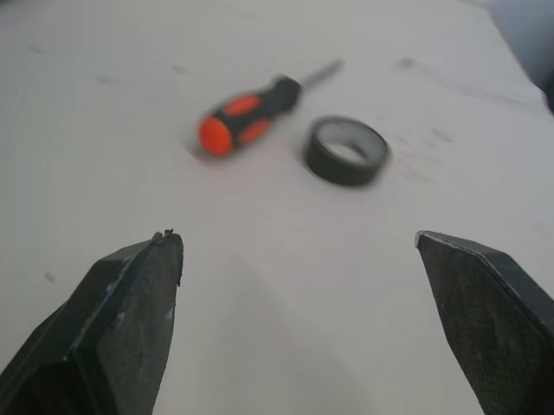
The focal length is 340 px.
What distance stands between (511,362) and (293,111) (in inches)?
7.77

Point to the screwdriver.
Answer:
[247,112]

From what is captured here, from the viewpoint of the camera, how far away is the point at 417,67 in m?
0.332

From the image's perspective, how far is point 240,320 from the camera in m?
0.118

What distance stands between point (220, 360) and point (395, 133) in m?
0.197

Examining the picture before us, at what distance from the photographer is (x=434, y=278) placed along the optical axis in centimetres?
9.1

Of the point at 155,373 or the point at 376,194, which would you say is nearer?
the point at 155,373

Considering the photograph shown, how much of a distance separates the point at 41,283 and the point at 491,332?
0.136 m

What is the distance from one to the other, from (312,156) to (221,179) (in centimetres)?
5.6

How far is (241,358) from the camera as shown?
0.108m

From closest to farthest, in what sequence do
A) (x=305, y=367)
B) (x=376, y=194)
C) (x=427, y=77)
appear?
(x=305, y=367), (x=376, y=194), (x=427, y=77)

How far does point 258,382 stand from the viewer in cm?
10.5

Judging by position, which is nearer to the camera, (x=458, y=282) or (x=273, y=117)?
(x=458, y=282)

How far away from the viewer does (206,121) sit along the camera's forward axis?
182 millimetres

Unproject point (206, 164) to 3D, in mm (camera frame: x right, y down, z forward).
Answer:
(-38, -23, 180)

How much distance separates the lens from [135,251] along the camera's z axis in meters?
0.075

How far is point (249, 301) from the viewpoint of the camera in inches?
4.94

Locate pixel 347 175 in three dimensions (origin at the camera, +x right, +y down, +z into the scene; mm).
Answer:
(39, -18, 191)
